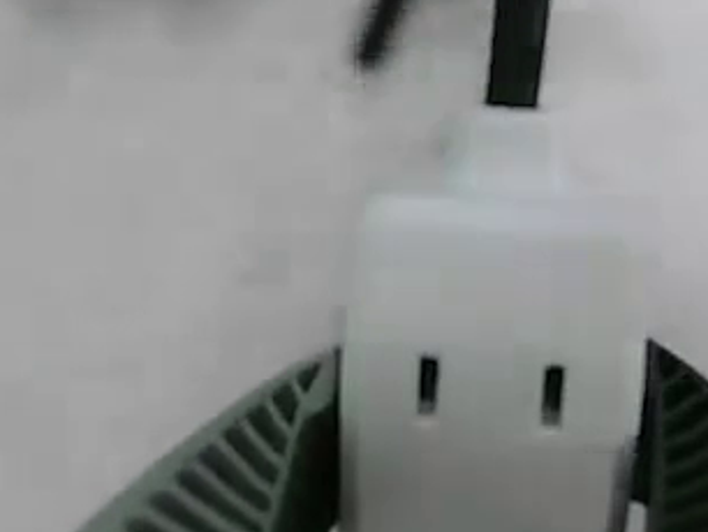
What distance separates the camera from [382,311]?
0.102 meters

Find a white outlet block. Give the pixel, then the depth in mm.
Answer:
[484, 436], 105 mm

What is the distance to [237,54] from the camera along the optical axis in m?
0.126

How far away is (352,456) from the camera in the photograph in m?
0.109

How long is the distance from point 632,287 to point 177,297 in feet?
0.212

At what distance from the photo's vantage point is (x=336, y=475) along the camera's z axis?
114 mm

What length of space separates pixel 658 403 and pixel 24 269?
8.2 cm

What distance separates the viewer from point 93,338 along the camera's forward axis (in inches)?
5.65

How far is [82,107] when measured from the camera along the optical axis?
0.130 metres

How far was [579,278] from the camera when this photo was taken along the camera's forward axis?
9.8 centimetres

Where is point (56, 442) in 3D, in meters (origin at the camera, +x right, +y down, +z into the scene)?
(-0.041, 0.024, 0.151)

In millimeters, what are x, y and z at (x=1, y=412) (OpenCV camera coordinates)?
(-48, 20, 150)

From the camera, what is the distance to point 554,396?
104mm

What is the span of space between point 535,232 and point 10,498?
3.73 inches
